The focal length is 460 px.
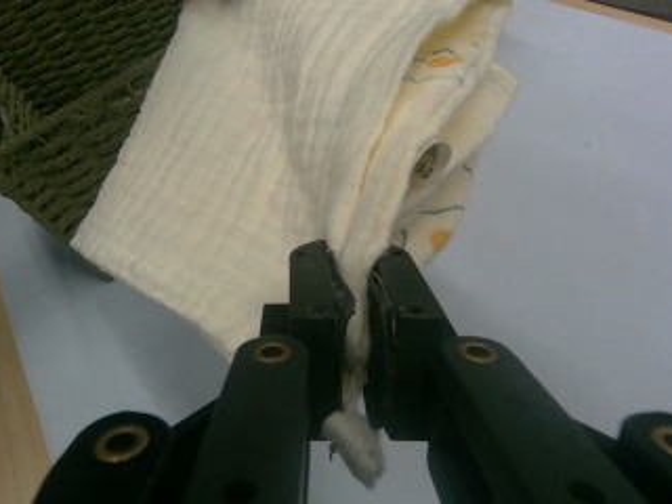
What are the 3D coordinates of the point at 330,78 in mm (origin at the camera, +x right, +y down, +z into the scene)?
(-2, -54, 141)

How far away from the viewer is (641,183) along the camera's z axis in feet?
0.916

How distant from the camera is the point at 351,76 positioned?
0.136 metres

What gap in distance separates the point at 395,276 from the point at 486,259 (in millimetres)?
194

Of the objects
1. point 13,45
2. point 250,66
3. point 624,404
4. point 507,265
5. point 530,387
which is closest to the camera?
point 530,387

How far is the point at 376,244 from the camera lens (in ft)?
0.322

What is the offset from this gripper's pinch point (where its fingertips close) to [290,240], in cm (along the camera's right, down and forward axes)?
(-1.5, -1.0, 2.4)

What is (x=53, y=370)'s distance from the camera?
0.277m

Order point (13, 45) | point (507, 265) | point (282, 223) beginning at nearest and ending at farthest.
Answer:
point (282, 223) → point (507, 265) → point (13, 45)

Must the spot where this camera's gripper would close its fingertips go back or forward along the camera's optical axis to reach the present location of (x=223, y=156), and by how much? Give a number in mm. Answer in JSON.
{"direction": "forward", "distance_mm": 52}

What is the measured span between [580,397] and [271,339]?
7.64 inches

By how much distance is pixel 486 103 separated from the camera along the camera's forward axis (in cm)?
13.2

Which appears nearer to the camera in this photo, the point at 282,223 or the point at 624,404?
the point at 282,223

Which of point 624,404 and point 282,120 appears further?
point 624,404

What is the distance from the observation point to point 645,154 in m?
0.291

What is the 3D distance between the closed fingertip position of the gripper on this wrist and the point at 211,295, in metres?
0.049

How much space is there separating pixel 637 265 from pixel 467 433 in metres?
0.237

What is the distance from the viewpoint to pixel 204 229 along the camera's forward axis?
6.15 inches

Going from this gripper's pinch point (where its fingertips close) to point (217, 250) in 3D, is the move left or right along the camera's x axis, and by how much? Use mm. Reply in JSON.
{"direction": "left", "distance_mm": 41}

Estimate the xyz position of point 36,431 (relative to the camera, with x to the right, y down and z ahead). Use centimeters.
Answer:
(-17.8, 10.7, 25.8)

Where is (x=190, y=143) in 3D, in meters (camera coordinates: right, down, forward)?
(-0.056, -0.041, 0.171)

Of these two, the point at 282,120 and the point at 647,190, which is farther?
the point at 647,190

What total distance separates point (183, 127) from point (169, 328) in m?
0.149

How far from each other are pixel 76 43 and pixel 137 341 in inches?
12.87

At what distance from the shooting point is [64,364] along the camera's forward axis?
278 mm

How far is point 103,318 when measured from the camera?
11.52 inches

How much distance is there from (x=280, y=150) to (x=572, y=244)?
0.188 meters
